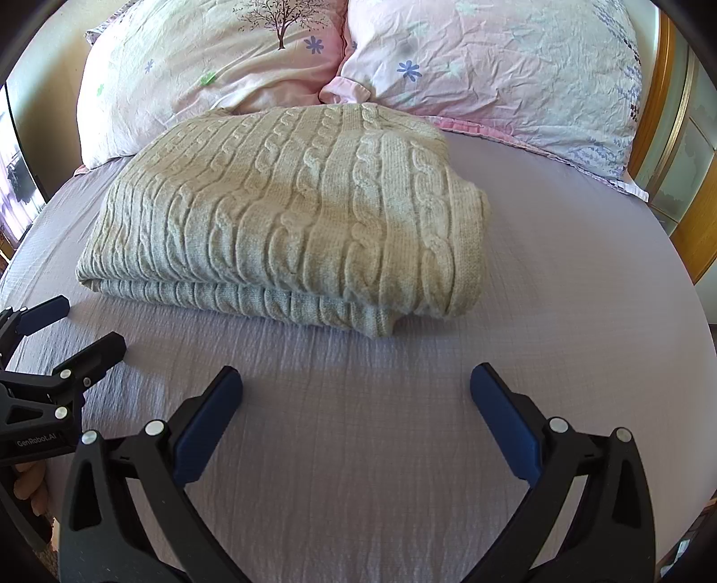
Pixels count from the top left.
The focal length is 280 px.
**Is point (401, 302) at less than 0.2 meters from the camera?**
yes

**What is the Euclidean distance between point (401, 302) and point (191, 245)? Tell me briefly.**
About 0.085 meters apart.

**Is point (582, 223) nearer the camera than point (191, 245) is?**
no

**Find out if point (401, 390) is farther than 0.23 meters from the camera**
no

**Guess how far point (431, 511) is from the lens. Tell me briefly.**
0.079 meters from the camera.

